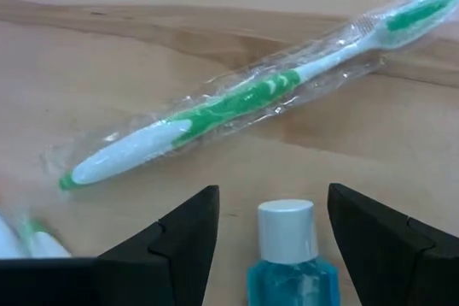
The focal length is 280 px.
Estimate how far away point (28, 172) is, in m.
0.14
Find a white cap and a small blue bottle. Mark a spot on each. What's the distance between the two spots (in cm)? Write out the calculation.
White cap: at (289, 247), depth ~ 10.1 cm
Small blue bottle: at (293, 278), depth ~ 10.3 cm
Difference in the image plane ~ 1.2 cm
Depth difference = 10.3 - 10.1 = 0.2 cm
Total distance = sqrt(difference in the image plane**2 + depth difference**2) = sqrt(1.2**2 + 0.2**2) = 1.2 cm
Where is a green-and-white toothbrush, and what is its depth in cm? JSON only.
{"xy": [406, 24], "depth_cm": 10.3}
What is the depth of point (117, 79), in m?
0.14
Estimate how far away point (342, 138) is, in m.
0.12
